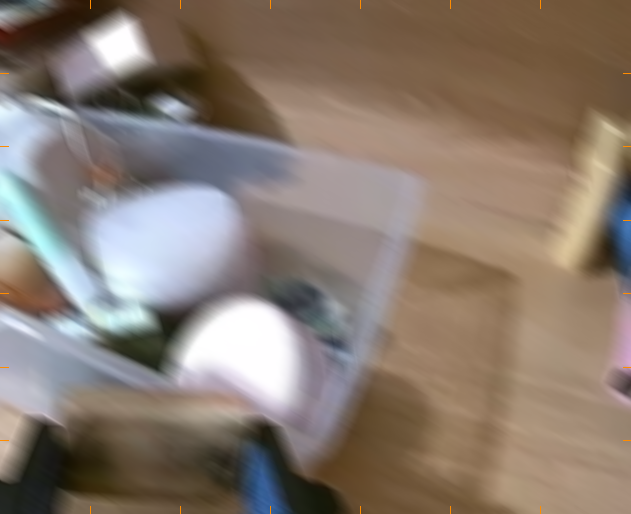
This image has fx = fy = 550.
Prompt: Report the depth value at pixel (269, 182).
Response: It's 290 millimetres away.

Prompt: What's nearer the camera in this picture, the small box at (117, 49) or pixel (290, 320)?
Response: Pretty sure it's pixel (290, 320).

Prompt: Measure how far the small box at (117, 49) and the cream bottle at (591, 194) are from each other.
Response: The distance is about 302 millimetres.

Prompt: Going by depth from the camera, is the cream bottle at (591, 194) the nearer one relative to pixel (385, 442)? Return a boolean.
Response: false

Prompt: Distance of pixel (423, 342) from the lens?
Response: Approximately 282 millimetres.

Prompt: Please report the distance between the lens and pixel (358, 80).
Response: 366 millimetres.

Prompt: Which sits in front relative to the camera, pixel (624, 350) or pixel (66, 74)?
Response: That would be pixel (624, 350).

